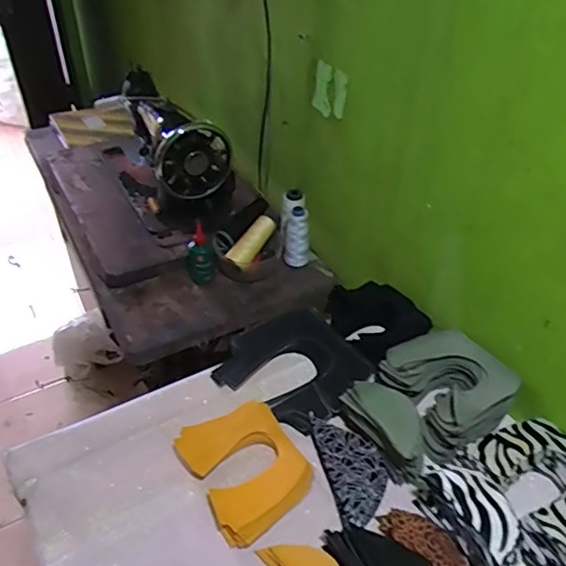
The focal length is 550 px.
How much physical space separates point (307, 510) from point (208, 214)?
0.582 meters

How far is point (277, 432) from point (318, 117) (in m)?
0.570

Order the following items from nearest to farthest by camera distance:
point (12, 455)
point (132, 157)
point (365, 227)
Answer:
point (12, 455)
point (365, 227)
point (132, 157)

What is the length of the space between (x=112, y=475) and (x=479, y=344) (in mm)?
527

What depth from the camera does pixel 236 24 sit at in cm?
129.0

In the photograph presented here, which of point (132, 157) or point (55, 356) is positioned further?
point (55, 356)

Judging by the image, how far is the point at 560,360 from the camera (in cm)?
66.0

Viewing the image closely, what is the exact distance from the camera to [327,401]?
2.561 feet

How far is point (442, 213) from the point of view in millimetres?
785

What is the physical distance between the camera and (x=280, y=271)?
992 millimetres

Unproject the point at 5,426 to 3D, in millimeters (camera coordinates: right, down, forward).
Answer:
(-857, 444, 1706)

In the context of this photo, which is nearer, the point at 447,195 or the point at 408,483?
the point at 408,483

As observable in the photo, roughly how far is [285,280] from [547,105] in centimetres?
51.1

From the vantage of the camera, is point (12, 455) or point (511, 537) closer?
point (511, 537)

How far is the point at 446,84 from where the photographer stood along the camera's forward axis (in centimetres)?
71.7

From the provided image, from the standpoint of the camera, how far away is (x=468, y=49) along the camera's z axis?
0.671 metres

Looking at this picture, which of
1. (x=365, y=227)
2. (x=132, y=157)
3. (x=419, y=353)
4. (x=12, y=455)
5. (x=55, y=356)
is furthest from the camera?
(x=55, y=356)

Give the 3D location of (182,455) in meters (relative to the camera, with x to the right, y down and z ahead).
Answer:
(-0.128, 0.220, 0.707)

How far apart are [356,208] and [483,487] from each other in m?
0.528

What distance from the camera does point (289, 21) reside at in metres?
1.008

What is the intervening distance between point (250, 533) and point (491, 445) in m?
0.308

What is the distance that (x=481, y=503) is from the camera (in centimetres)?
58.8

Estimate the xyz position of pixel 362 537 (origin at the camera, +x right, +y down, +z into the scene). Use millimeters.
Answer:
(89, 285, 619)
